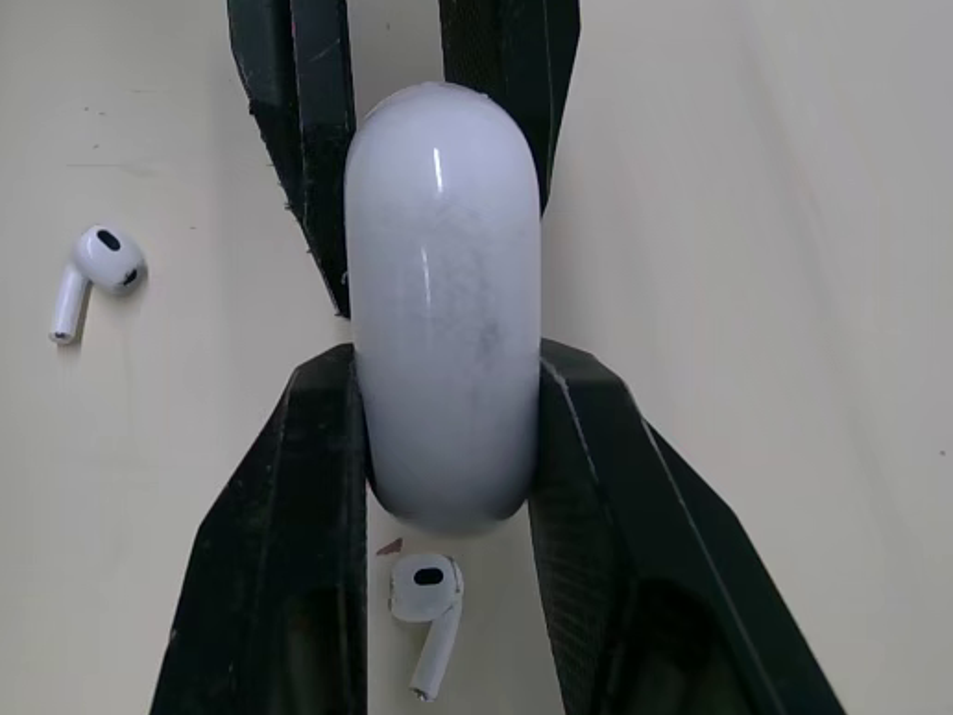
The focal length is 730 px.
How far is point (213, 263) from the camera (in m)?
0.19
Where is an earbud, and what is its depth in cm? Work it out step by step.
Location: (108, 259)
Edges: (53, 316), (130, 239)
Size in pixels = √((130 - 53)² + (316 - 239)²) = 109 px
Real size ≈ 2.6 cm
Depth = focal length · real size / size in pixels = 730 · 2.6 / 109 = 17.4 cm
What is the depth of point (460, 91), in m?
0.08
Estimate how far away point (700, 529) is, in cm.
6.4
